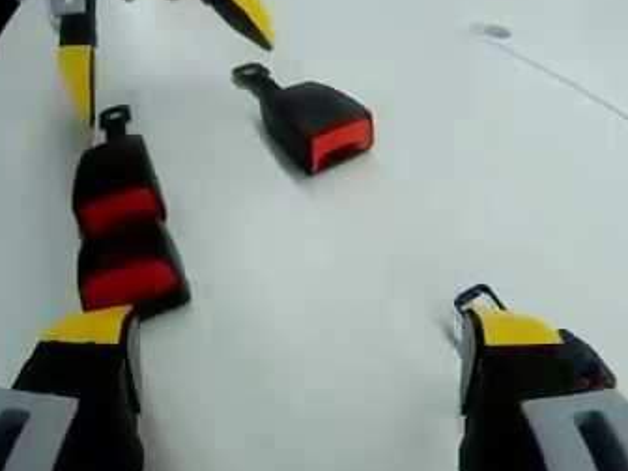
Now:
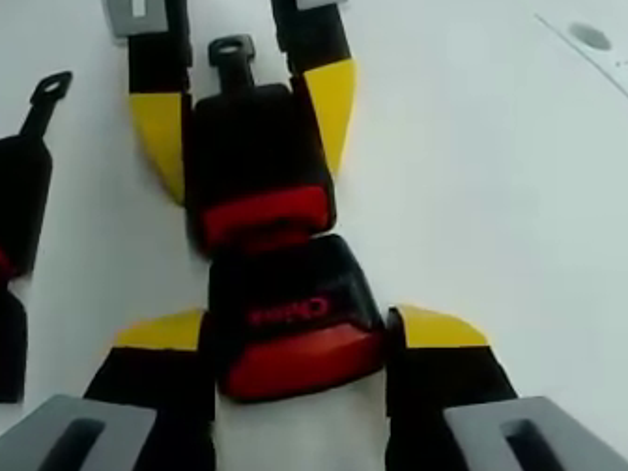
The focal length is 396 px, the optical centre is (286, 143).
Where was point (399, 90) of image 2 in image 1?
[369, 80]
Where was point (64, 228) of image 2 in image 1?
[178, 187]
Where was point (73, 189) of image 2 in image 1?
[173, 165]
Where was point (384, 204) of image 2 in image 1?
[383, 133]
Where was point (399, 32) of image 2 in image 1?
[357, 49]
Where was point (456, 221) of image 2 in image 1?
[427, 133]
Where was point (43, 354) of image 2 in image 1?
[196, 259]
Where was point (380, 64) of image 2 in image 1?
[352, 68]
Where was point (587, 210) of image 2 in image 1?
[504, 118]
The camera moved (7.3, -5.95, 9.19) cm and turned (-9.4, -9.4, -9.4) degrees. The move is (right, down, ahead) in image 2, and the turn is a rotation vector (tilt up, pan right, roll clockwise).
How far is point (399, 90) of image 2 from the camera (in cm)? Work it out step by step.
In image 1: (369, 80)
Lens distortion: small
Without the rotation = (369, 80) rotated by (9.4, 9.4, 9.4) degrees = (460, 28)
Parallax in y = 28 - 90 = -62 px
Pixels from centre = 28 - 143 = -115 px
Depth = (focal length · move down - pixels from centre · move ahead) / parallax = (396 · (-5.95) - (-115) · 9.19) / (-62) = (-2356.2 - (-1056.85)) / (-62) = -1299.35 / (-62) = 21.0 cm
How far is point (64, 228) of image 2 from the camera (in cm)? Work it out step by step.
In image 1: (178, 187)
Lens distortion: too large to triangulate
Depth by eye ≈ 15.6 cm
